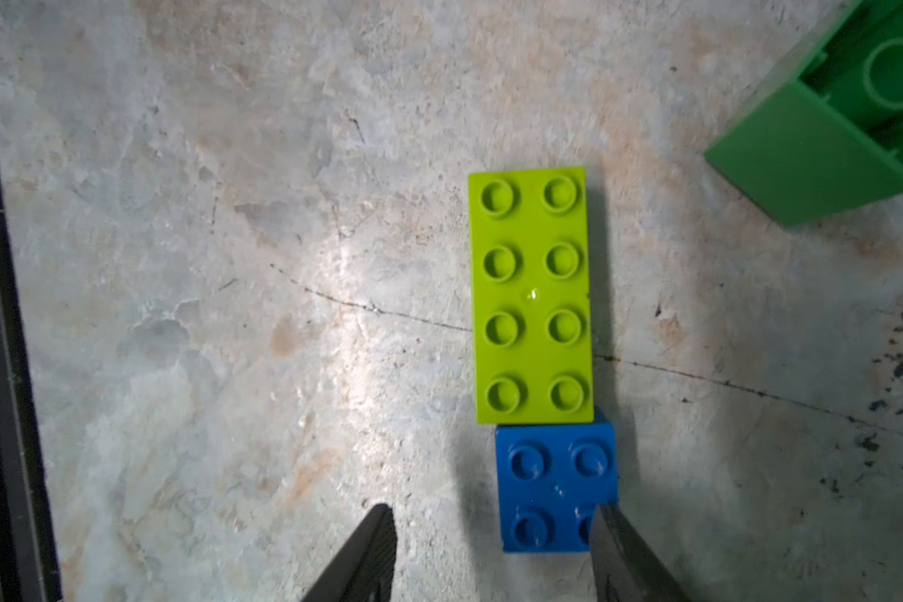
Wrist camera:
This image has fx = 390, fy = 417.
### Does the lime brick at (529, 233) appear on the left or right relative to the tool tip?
right

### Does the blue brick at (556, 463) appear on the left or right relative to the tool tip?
right

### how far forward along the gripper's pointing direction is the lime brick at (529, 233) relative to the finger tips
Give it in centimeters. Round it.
4

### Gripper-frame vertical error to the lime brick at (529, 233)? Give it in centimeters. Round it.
6 up

